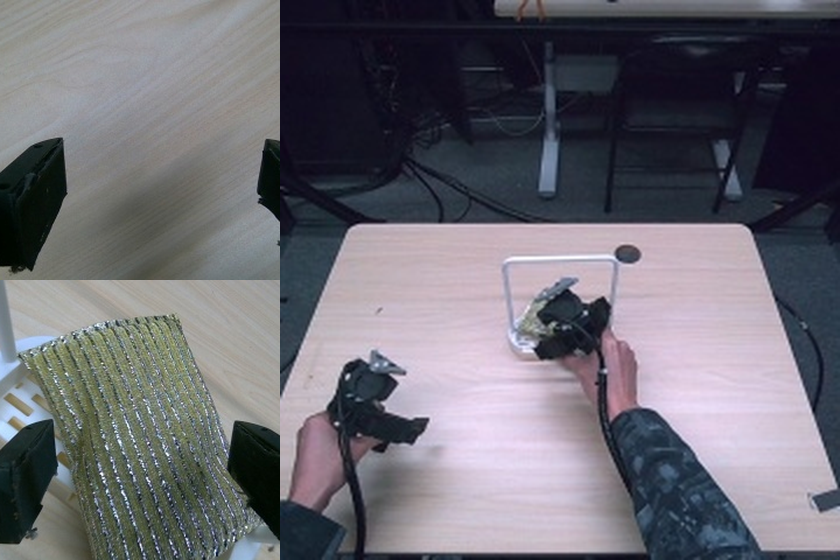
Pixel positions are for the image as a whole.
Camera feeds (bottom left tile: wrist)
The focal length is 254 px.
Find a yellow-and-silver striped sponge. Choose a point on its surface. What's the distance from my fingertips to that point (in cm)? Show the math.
Where the fingertips would meet: at (139, 439), depth ≈ 11.2 cm
Yellow-and-silver striped sponge: at (141, 438), depth ≈ 11.5 cm
Ahead = object depth − fingertip depth = 11.5 − 11.2 = 0.3 cm
Right of the fingertips ≈ 0.1 cm
Down from the fingertips ≈ 0.0 cm
Total distance = √(ahead² + right² + down²) = √(0.3² + 0.1² + 0.0²) = 0.3 cm
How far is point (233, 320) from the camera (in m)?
0.226
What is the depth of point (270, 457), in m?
0.073
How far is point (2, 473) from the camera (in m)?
0.064
